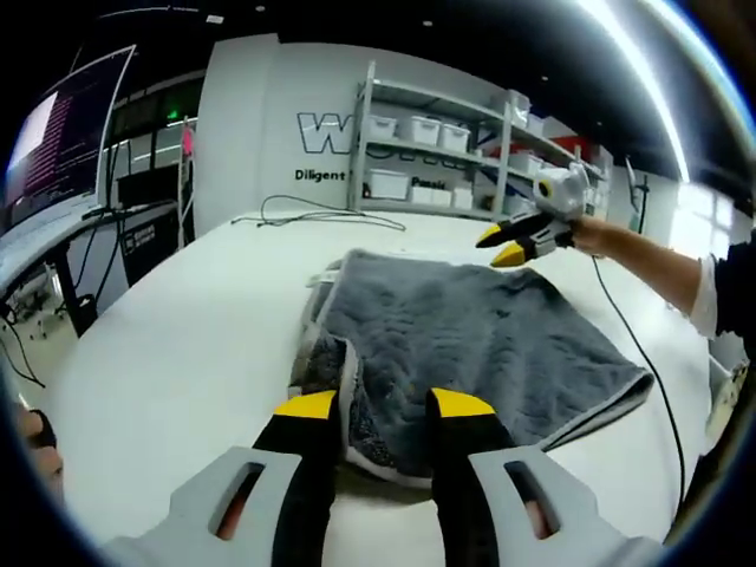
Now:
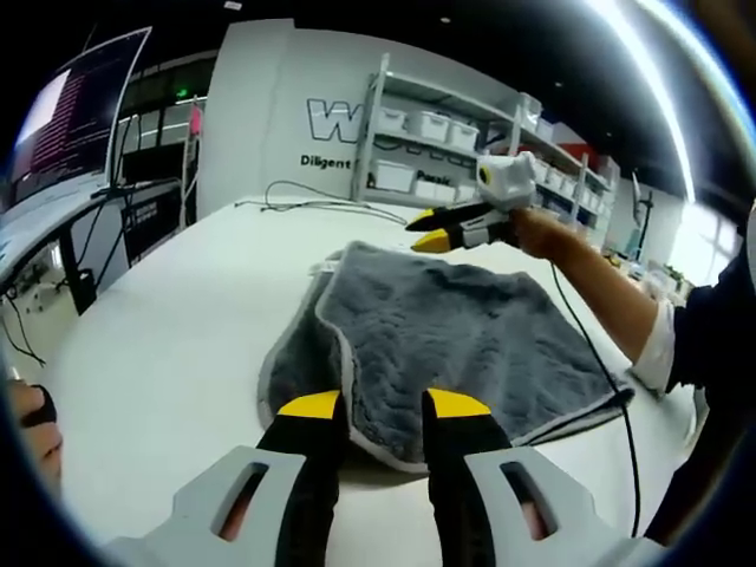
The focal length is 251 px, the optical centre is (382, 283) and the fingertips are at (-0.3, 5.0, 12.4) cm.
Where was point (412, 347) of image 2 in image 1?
[423, 354]
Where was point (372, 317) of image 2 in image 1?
[378, 325]
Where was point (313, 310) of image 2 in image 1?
[315, 321]
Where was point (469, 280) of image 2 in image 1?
[474, 280]
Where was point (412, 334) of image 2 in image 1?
[422, 340]
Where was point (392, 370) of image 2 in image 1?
[405, 379]
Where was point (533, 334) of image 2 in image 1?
[547, 330]
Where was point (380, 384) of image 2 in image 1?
[394, 395]
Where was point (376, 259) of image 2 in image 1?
[377, 266]
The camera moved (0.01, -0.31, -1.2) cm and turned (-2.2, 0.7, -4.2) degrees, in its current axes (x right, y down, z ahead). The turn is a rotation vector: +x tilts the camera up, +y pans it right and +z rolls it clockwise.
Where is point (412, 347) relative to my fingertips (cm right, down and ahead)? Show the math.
Match in image 1: (423, 354)
Lens distortion: small
With the camera's turn undone = (423, 354) rotated by (2.2, -0.7, 4.2) degrees = (415, 346)
Disparity in x = 415 - 412 = 3 px, too small to triangulate
Depth ≈ 20.0 cm
Right of the camera ≈ 2.5 cm
Down from the camera ≈ 5.3 cm
Offset = (right, down, depth) - fingertips = (2.5, 5.3, 20.0) - (-0.3, 5.0, 12.4) = (2.8, 0.3, 7.6) cm
If I closed now, would that point be between the fingertips? no
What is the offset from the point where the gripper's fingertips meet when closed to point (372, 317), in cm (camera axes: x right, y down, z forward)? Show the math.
Match in image 1: (378, 325)
Lens distortion: small
With the camera's turn undone = (378, 325) rotated by (2.2, -0.7, 4.2) degrees = (372, 315)
Disparity in y = 315 - 317 = -2 px, too small to triangulate
Depth ≈ 23.0 cm
Right of the camera = (x - centre x) × depth / focal length = (372 - 382) × 23.0 / 251 = -0.9 cm
Down from the camera = (y - centre y) × depth / focal length = (317 - 283) × 23.0 / 251 = 3.1 cm
Offset = (right, down, depth) - fingertips = (-0.9, 3.1, 23.0) - (-0.3, 5.0, 12.4) = (-0.6, -1.9, 10.6) cm
If I closed now, would that point be between the fingertips? no
